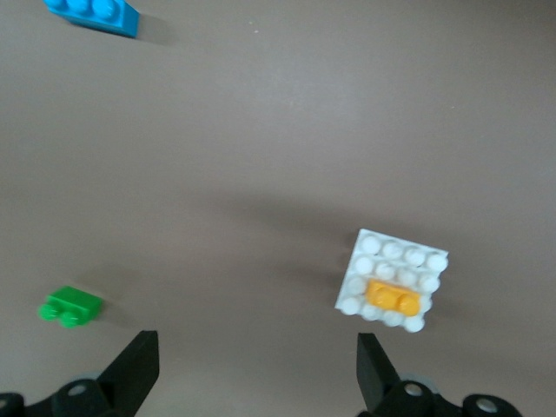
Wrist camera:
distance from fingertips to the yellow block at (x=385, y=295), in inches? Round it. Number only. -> 12
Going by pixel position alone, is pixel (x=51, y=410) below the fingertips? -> Yes
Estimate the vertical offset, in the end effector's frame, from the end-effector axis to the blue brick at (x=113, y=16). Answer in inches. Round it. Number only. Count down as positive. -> -11
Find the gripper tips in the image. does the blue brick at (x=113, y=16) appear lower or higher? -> Higher
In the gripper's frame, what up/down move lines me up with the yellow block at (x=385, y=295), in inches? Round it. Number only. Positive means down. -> 3
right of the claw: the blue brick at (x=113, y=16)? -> No
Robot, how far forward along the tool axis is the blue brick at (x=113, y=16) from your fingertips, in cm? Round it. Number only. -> 27
